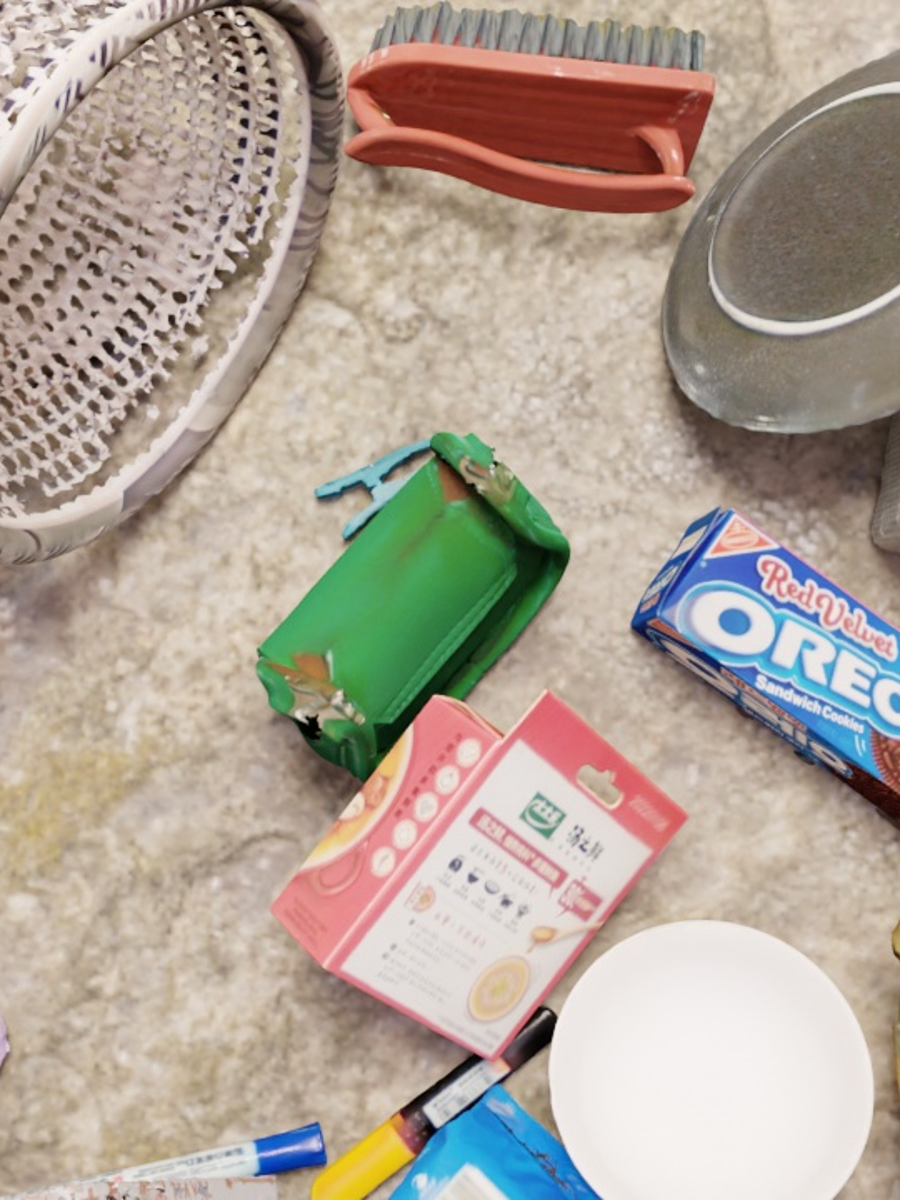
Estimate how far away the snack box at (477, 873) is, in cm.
58.4
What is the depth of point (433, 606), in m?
0.547
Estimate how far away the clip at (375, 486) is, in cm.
63.6
